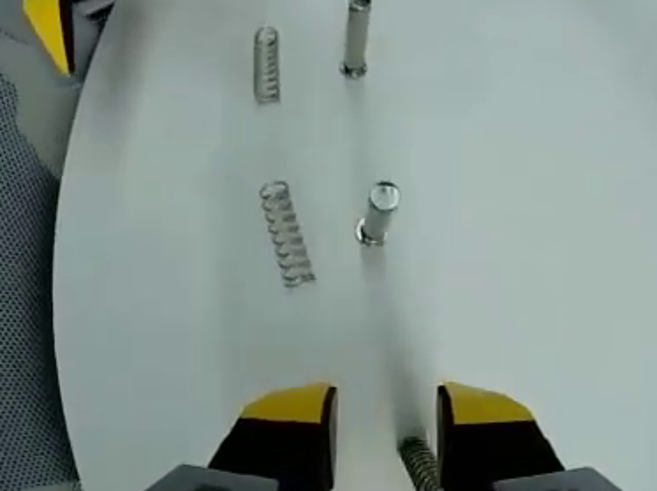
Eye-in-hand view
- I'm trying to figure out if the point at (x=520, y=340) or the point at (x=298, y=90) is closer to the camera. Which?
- the point at (x=520, y=340)
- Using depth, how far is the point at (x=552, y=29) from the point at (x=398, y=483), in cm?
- 34.1 cm
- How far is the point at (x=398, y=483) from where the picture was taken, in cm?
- 16.1 cm
